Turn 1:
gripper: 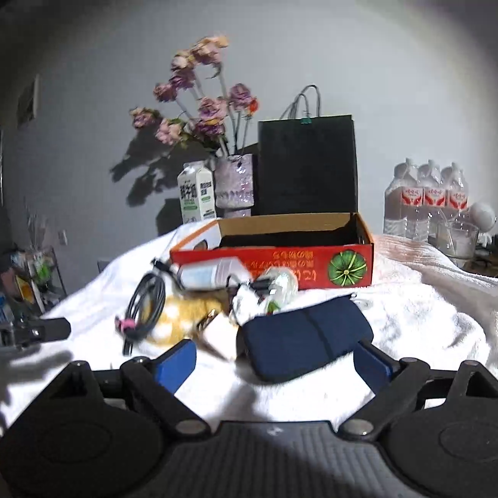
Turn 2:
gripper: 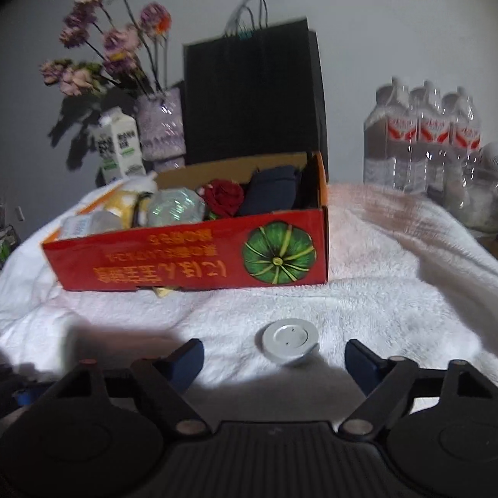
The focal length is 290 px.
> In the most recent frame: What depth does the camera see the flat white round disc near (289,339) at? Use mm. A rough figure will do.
Depth: 187 mm.
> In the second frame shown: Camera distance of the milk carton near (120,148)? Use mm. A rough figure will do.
It's about 477 mm away.
